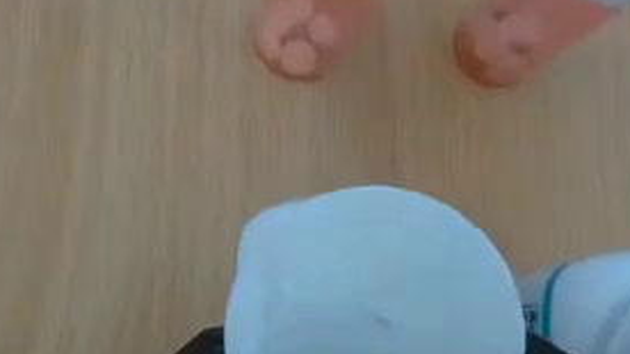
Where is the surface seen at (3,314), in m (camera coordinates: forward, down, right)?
(0.163, 0.031, -0.071)

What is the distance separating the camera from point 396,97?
0.192 metres

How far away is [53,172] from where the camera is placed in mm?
172

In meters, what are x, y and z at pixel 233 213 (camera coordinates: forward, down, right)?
(0.178, 0.009, -0.020)

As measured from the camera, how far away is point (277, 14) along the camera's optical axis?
17.2cm

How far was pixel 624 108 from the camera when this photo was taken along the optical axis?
0.672 ft

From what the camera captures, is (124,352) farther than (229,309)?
Yes

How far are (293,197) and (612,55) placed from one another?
0.099 m

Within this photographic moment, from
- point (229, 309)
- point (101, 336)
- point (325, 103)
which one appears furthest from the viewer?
point (325, 103)

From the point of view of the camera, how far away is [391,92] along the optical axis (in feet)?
0.631

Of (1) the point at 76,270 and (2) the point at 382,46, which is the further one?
(2) the point at 382,46

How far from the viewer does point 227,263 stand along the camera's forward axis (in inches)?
6.88

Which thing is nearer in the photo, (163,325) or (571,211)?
(163,325)

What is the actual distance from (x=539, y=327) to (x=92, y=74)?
117 mm

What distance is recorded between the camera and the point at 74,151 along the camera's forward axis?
0.174 metres

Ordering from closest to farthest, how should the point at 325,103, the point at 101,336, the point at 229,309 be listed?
the point at 229,309, the point at 101,336, the point at 325,103

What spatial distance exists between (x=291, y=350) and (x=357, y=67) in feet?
0.376

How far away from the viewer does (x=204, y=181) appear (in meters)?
0.178

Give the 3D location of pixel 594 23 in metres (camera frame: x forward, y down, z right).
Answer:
(0.157, -0.031, 0.058)

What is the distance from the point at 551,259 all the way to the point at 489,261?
105 mm

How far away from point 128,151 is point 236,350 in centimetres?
9.7

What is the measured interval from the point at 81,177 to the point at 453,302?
0.110 m

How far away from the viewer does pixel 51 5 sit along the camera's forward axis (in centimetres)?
18.1
